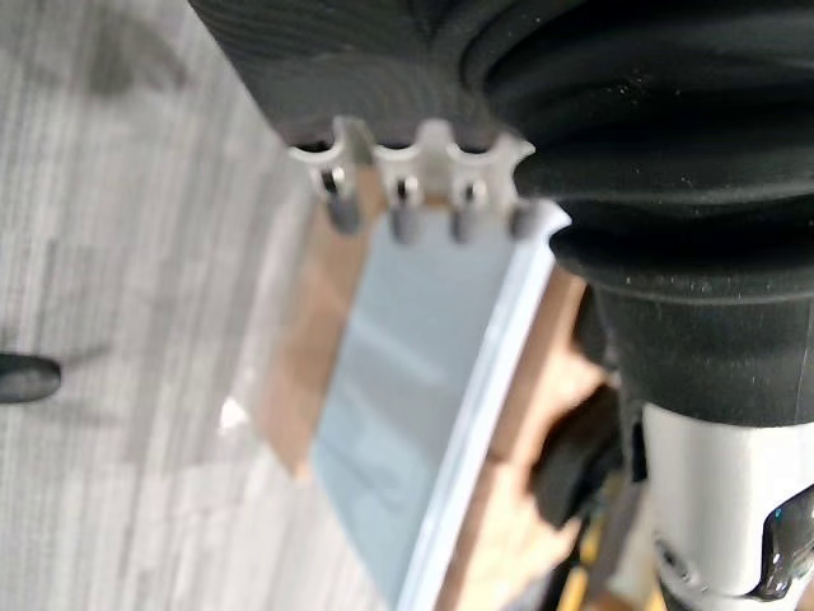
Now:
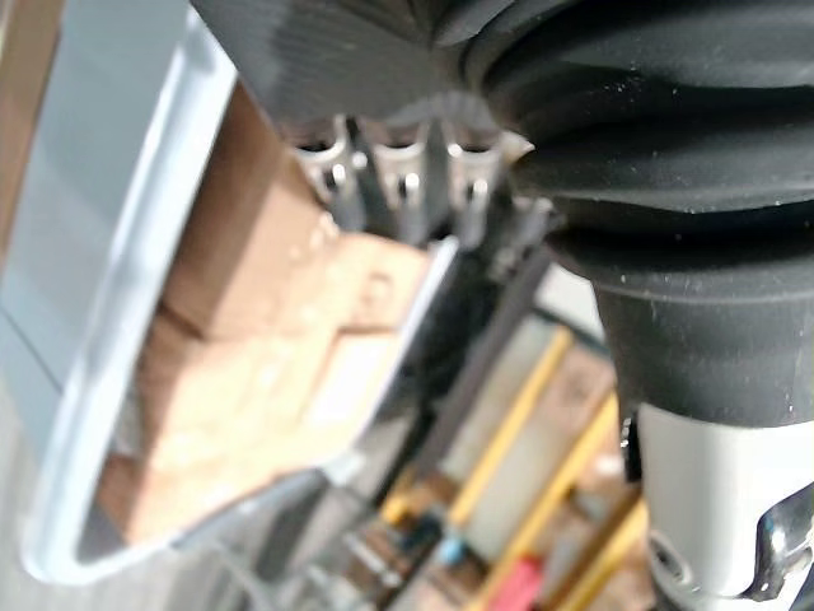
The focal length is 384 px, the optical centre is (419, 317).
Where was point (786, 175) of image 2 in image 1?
on the gripper
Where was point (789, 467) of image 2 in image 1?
on the gripper
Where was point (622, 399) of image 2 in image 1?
on the gripper
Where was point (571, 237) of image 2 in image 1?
on the gripper
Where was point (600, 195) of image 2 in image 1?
on the gripper
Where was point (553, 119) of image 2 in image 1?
on the gripper
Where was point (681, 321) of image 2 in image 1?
on the gripper
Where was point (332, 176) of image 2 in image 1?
on the gripper
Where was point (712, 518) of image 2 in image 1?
on the gripper
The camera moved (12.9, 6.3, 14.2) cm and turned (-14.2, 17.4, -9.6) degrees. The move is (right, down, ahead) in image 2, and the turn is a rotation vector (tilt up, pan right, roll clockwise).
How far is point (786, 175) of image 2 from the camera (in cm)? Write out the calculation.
In image 1: it moves with the camera, so can't triangulate
Estimated depth ~ 4.8 cm
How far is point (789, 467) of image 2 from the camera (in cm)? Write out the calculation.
In image 1: it moves with the camera, so can't triangulate
Estimated depth ~ 6.8 cm
